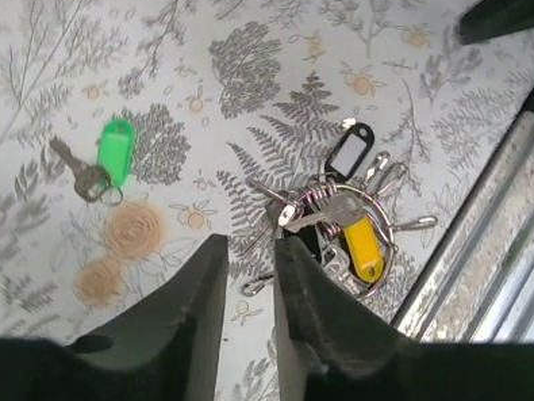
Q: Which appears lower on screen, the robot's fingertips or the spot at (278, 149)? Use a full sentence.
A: The robot's fingertips are lower in the photo.
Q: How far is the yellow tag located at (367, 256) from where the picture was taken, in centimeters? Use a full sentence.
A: The camera sees the yellow tag located at (367, 256) at a depth of 35.6 centimetres.
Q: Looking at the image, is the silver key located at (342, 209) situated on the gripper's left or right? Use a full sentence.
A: In the photo, the silver key located at (342, 209) is found to the right of the gripper.
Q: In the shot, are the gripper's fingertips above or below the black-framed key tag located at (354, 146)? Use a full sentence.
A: In the shot, the gripper's fingertips are below the black-framed key tag located at (354, 146).
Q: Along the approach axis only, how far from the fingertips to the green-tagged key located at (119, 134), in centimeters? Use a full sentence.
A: In the gripper's forward direction, the gap from the tips to the green-tagged key located at (119, 134) measures 17.5 centimetres.
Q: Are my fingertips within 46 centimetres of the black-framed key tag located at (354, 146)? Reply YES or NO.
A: YES
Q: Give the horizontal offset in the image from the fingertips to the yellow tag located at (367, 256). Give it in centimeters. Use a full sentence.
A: Taken left-right from the claw, the yellow tag located at (367, 256) is located 7.6 centimetres to the right.
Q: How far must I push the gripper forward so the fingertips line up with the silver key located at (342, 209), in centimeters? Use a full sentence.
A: The remaining forward travel before the fingers are even with the silver key located at (342, 209) is 13.4 centimetres.
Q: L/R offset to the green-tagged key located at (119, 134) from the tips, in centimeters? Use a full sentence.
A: Compared with the fingertips, the green-tagged key located at (119, 134) sits off to the side by 9.2 centimetres to the left.
